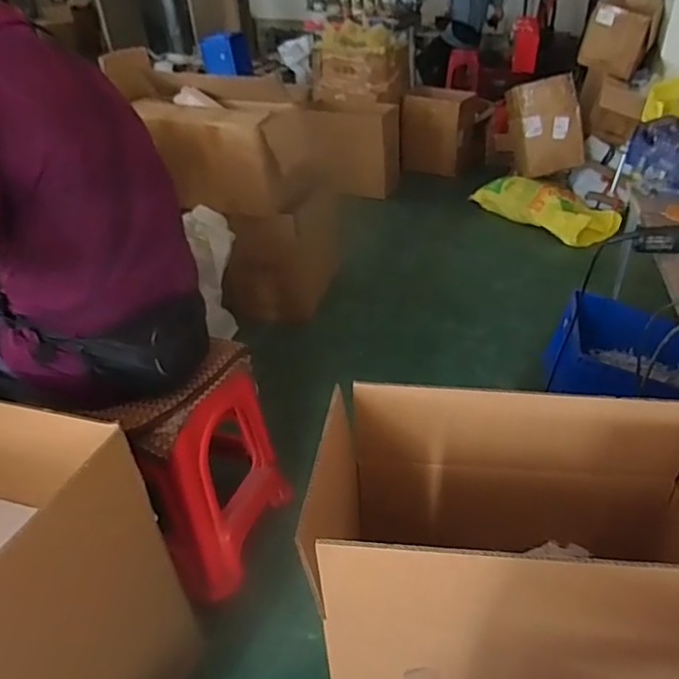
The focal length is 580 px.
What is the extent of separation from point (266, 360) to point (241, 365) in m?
1.437

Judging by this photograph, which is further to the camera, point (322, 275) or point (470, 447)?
point (322, 275)

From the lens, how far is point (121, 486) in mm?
916

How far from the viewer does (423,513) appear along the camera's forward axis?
3.244ft

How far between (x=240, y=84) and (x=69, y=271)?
1.818 metres

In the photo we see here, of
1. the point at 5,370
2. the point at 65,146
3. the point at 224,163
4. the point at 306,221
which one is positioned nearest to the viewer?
the point at 65,146

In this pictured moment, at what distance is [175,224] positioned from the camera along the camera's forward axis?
3.894 feet

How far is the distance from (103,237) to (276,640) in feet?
2.829

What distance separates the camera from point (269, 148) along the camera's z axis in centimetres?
234.7

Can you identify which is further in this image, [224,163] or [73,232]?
[224,163]

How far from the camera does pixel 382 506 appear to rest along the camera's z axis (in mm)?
994

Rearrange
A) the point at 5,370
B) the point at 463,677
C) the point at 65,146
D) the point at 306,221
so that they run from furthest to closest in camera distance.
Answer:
the point at 306,221 → the point at 5,370 → the point at 65,146 → the point at 463,677

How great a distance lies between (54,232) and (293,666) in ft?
3.014

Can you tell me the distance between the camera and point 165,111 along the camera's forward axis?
2.254 meters

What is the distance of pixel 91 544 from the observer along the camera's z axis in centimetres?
85.7

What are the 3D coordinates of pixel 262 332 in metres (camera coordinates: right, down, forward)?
(-0.325, -0.002, 2.752)

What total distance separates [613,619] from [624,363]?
1309 millimetres

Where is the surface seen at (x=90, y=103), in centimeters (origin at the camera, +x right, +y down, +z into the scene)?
(-37.9, -35.8, 104.4)

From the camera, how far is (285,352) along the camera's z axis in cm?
280.1

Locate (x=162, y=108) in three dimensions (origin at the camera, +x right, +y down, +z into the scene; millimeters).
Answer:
(-582, -769, 2249)

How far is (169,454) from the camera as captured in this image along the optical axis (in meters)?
1.187

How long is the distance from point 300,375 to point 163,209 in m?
1.700

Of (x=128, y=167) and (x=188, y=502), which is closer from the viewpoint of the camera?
(x=128, y=167)
